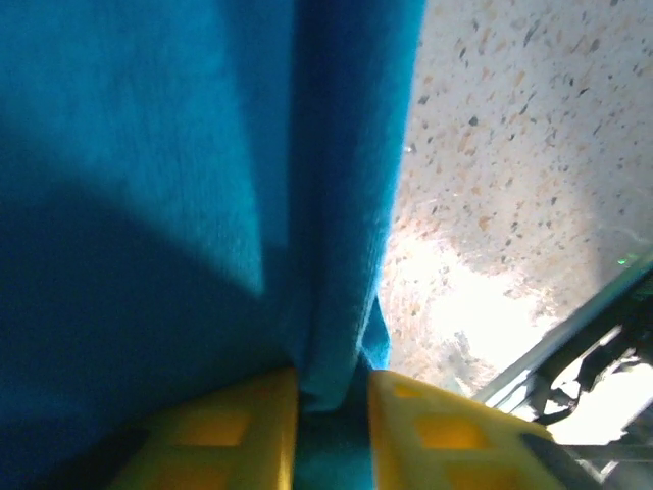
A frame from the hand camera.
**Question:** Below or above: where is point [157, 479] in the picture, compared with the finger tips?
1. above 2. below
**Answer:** 2. below

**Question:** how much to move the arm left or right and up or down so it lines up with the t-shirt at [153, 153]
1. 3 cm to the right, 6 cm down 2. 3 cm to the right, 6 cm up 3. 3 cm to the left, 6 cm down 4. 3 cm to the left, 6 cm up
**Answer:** 4. 3 cm to the left, 6 cm up

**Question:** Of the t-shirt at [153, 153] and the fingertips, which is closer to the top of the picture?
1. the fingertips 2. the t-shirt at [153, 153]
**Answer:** 2. the t-shirt at [153, 153]

